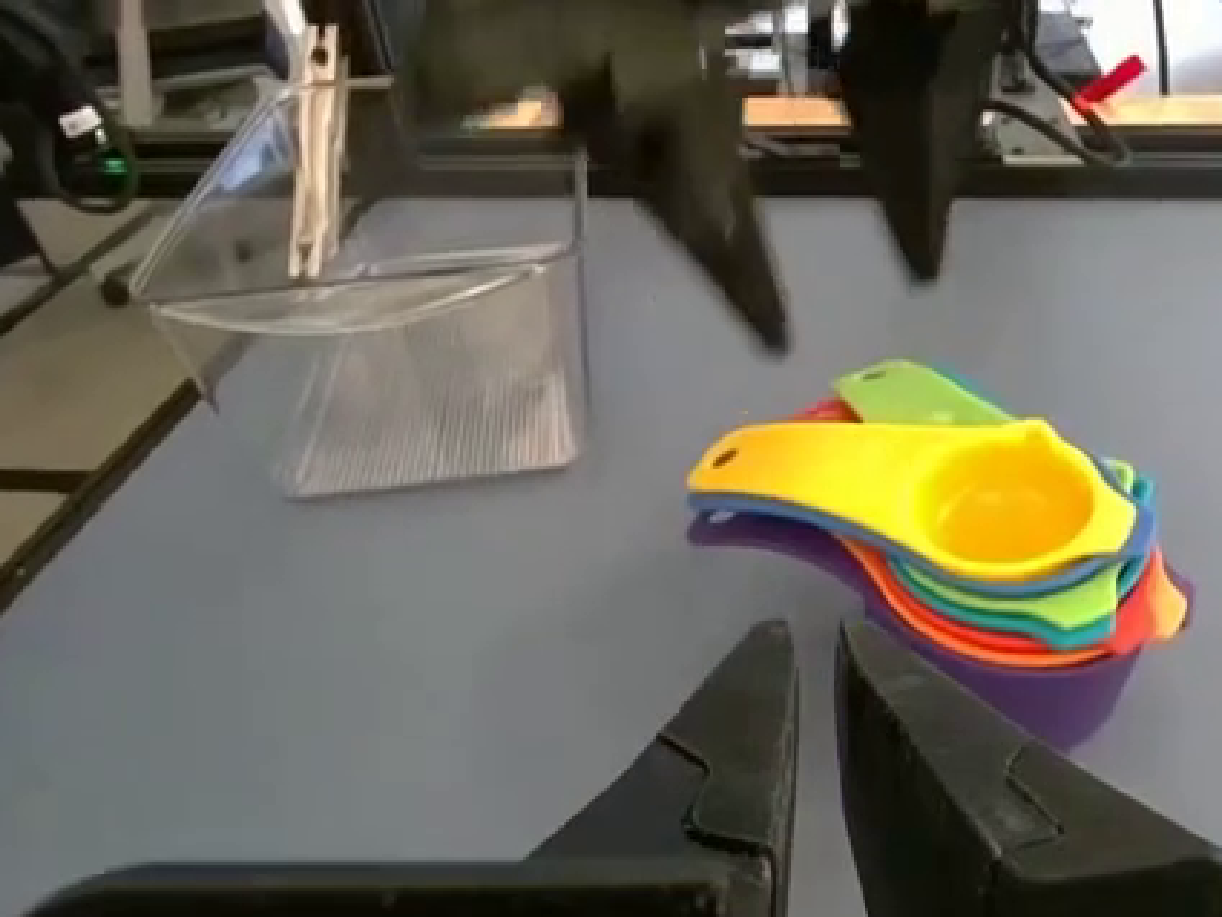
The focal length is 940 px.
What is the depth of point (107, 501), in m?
0.392
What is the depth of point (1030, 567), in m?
0.235
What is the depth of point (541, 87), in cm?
18.7
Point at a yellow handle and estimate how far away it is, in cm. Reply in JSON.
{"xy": [987, 501], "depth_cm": 26.6}
